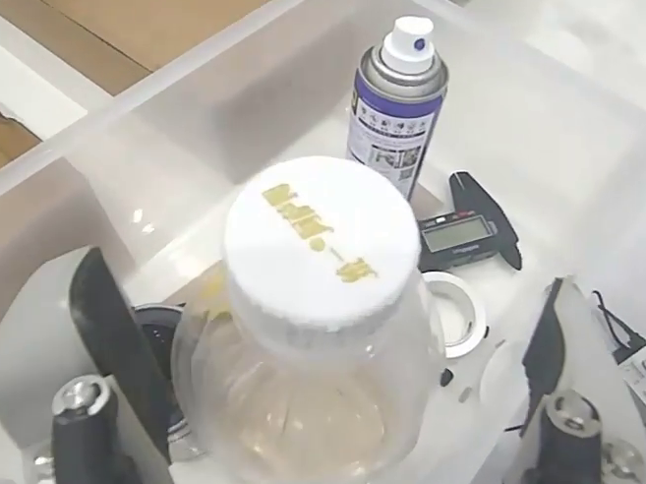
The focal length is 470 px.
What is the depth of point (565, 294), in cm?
11.5
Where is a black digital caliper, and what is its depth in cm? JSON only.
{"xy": [468, 230], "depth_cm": 27.6}
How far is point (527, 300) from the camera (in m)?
0.270
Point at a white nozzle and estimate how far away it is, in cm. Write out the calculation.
Location: (406, 50)
Endpoints: (407, 16), (407, 72)
Size in pixels = 72 - 16 = 56 px
True size ~ 2.3 cm
Distance = focal length * true size / size in pixels = 470 * 2.3 / 56 = 19.3 cm
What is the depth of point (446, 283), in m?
0.261
